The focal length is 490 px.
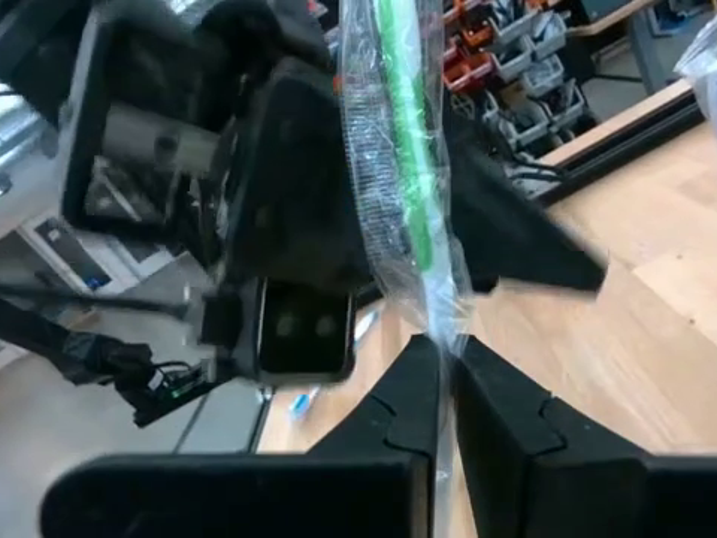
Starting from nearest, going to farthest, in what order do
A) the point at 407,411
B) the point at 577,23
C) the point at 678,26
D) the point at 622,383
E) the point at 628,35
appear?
the point at 407,411 → the point at 622,383 → the point at 577,23 → the point at 628,35 → the point at 678,26

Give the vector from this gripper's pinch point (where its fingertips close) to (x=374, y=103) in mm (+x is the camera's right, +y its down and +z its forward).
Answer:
(-15, -58, 6)

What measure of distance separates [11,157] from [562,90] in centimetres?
482.4

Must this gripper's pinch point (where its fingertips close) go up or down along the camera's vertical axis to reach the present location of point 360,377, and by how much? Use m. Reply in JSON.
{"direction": "down", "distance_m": 0.098}

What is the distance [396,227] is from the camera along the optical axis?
0.113 m

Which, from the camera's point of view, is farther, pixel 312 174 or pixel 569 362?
pixel 569 362

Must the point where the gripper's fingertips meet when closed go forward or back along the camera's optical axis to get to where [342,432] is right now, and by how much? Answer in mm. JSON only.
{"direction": "back", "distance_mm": 44}

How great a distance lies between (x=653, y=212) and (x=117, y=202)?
487 millimetres

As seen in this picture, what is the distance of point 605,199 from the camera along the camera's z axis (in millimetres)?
539

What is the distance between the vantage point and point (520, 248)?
0.140 meters

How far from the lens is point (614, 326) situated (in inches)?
14.47

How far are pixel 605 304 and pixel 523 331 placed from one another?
0.074 meters

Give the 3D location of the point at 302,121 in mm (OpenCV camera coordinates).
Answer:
(-15, -39, 131)

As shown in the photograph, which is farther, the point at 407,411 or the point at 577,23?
the point at 577,23

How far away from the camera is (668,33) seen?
8.860 ft

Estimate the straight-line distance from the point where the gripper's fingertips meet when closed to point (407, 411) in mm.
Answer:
41

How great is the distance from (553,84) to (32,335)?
2.042 metres

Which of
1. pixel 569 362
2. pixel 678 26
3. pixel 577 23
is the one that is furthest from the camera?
pixel 678 26

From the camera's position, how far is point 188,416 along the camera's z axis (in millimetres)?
2907

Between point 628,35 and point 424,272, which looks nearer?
point 424,272

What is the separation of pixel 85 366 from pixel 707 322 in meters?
0.741

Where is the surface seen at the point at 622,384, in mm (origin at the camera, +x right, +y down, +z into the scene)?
(182, 80, 318)

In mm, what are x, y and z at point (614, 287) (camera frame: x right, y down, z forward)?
(224, 16, 404)

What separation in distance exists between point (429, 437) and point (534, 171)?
2.039 feet

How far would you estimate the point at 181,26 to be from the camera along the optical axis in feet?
0.416

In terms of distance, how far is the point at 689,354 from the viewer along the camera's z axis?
0.306 meters

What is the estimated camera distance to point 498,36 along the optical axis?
194.7 cm
